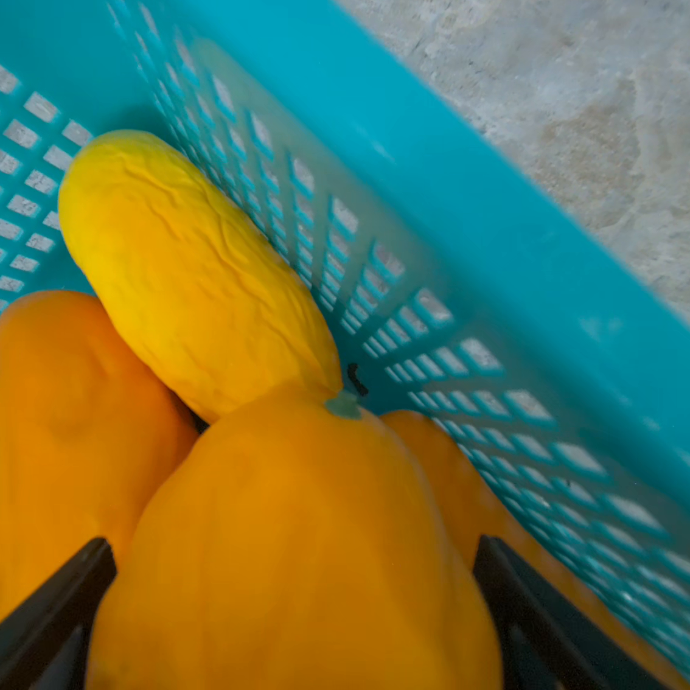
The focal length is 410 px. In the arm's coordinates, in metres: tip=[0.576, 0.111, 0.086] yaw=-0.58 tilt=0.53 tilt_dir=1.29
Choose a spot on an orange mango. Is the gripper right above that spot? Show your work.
Orange mango: at (287, 497)
Spot straight below the gripper: (303, 558)
Gap right in the image: about 0.002 m
Gap up in the image: about 0.021 m
Image right, in the arm's axes = (cos(yaw), sin(yaw)) = (cos(-0.58), sin(-0.58)) = (0.836, -0.548)
Image up, in the arm's axes = (-sin(yaw), cos(yaw)) = (0.548, 0.836)
Move = gap right * image right + gap up * image up = 0.002 * (0.836, -0.548) + 0.021 * (0.548, 0.836) = (0.013, 0.016) m
Goal = tip + move = (0.576, 0.111) + (0.013, 0.016) = (0.589, 0.127) m
Length of the move = sqrt(0.013^2 + 0.016^2) = 0.021 m
Lined up (within 0.02 m)? 0.021 >= 0.02, so no
